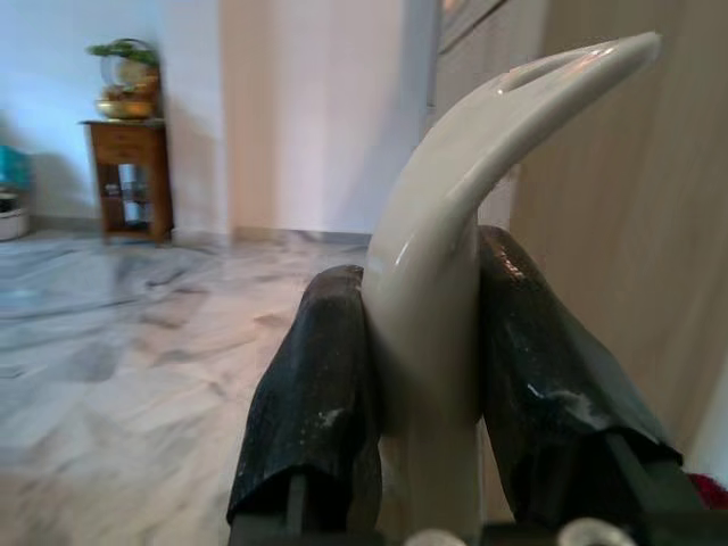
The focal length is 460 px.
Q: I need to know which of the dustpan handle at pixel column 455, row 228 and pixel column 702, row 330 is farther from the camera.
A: My answer is pixel column 702, row 330.
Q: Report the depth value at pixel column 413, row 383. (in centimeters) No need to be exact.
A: 7 cm from the camera.
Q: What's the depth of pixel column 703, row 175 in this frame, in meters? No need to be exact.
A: The camera is 0.72 m from pixel column 703, row 175.
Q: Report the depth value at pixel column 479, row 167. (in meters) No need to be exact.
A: 0.06 m, roughly.
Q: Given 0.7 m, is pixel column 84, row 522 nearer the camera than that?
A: No.
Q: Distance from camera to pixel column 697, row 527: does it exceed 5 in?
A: No.
